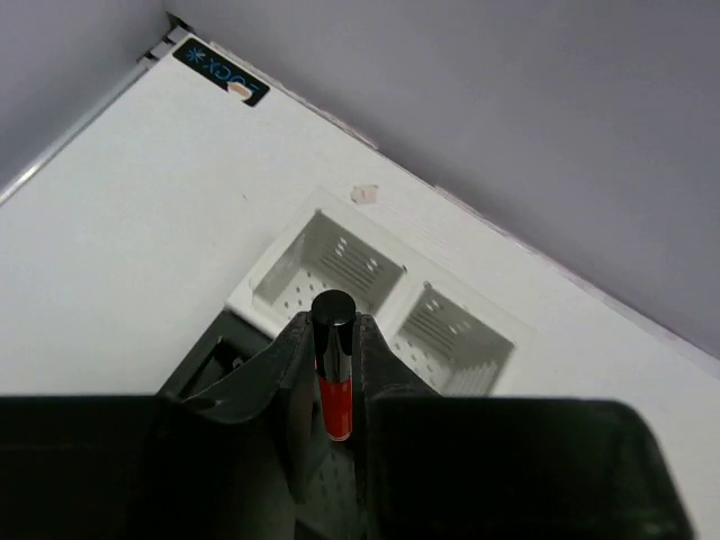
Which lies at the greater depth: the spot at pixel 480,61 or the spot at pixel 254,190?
the spot at pixel 254,190
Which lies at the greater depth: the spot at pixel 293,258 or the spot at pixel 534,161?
the spot at pixel 534,161
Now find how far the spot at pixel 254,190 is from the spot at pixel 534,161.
27.2 centimeters
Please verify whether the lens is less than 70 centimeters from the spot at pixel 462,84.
yep
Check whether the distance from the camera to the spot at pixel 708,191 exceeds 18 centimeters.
yep
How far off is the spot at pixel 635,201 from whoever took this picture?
37.8 centimeters
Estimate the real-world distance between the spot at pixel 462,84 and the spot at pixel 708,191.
20.9 centimeters
